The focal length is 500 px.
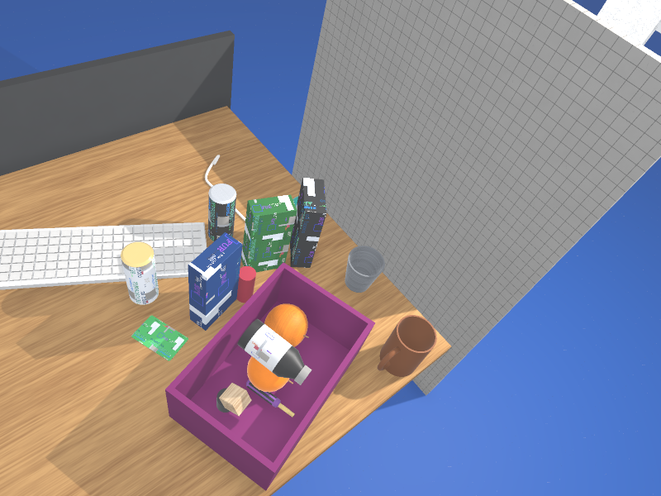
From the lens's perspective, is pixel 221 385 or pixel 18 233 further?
pixel 18 233

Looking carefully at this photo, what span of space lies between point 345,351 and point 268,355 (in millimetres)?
219

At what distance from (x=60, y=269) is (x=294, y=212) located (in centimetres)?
44.9

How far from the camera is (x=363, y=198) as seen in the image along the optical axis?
1548mm

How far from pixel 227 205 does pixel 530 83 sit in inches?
25.25

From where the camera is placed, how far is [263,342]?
0.785 meters

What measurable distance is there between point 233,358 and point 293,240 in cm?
27.0

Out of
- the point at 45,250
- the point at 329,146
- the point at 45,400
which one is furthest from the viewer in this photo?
the point at 329,146

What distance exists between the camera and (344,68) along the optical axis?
136.4cm

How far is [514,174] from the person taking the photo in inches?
43.01

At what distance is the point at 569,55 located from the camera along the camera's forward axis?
0.900m

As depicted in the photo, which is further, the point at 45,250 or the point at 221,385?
the point at 45,250

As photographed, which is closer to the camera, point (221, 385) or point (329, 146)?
point (221, 385)

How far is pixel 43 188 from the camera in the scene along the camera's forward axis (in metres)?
1.043

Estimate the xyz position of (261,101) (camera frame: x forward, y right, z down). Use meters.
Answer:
(2.533, -0.352, -0.749)

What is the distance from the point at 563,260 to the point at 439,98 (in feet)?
4.763

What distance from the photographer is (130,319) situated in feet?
2.984

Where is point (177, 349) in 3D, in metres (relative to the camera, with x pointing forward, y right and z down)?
(0.893, -0.276, 0.182)

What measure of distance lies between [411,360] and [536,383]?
1202 millimetres

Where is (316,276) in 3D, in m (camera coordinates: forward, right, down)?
(1.051, -0.031, 0.060)

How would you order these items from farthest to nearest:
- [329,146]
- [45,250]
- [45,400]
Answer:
[329,146], [45,250], [45,400]

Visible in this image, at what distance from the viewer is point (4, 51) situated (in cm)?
236.1

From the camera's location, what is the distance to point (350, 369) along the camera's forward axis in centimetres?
94.0
